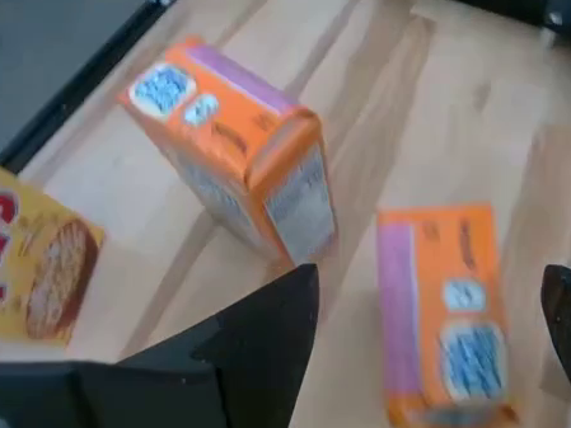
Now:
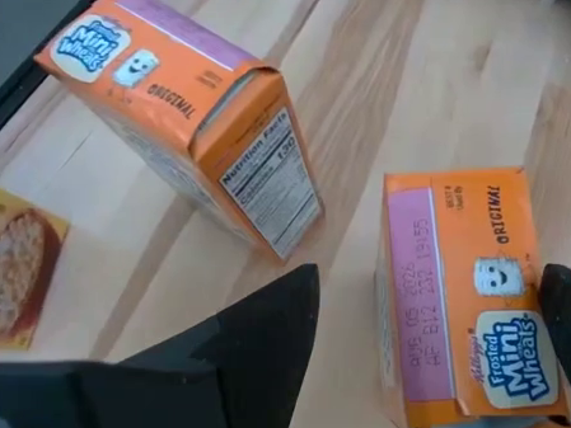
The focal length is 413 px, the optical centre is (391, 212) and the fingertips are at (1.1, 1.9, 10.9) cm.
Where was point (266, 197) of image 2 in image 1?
[295, 218]
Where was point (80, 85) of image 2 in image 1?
[154, 123]
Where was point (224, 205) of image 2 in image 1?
[261, 224]
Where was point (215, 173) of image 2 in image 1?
[262, 199]
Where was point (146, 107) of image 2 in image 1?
[209, 143]
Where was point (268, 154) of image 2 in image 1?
[302, 182]
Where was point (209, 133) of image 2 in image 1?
[261, 168]
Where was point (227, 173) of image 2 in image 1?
[269, 199]
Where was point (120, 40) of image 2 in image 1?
[188, 85]
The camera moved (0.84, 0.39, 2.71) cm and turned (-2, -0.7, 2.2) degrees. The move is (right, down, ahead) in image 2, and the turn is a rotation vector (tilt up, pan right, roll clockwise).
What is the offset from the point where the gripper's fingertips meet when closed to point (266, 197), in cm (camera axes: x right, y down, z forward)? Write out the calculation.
Same point in image 1: (295, 218)
Lens distortion: small
Corrected for the turn = (295, 218) rotated by (2, 0.7, -2.2) degrees = (300, 207)
Parallax in x = 300 − 266 = 34 px
Pixels from centre = 300 − 391 = -91 px
Depth = (focal length × move right − pixels from centre × move ahead) / parallax = (413 × 0.84 − (-91) × 2.71) / 34 = (346.92 − (-246.61)) / 34 = 593.53 / 34 = 17.5 cm
Right of the camera = (x − centre x) × depth / focal length = (266 − 391) × 17.5 / 413 = -5.3 cm
Down from the camera = (y − centre y) × depth / focal length = (197 − 212) × 17.5 / 413 = -0.6 cm
Offset = (right, down, depth) − fingertips = (-5.3, -0.6, 17.5) − (1.1, 1.9, 10.9) = (-6.4, -2.5, 6.6) cm
If I closed now, would that point be between the fingertips? no
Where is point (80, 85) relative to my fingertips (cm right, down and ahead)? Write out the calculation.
Same point in image 1: (154, 123)
Lens distortion: small
Corrected for the turn = (154, 123) rotated by (2, 0.7, -2.2) degrees = (155, 118)
Parallax in x = 155 − 80 = 75 px
Pixels from centre = 155 − 391 = -236 px
Depth = (focal length × move right − pixels from centre × move ahead) / parallax = (413 × 0.84 − (-236) × 2.71) / 75 = (346.92 − (-639.56)) / 75 = 986.48 / 75 = 13.2 cm
Right of the camera ≈ -10.1 cm
Down from the camera ≈ -4.1 cm
Offset = (right, down, depth) − fingertips = (-10.1, -4.1, 13.2) − (1.1, 1.9, 10.9) = (-11.2, -6.0, 2.3) cm
If I closed now, would that point be between the fingertips? no
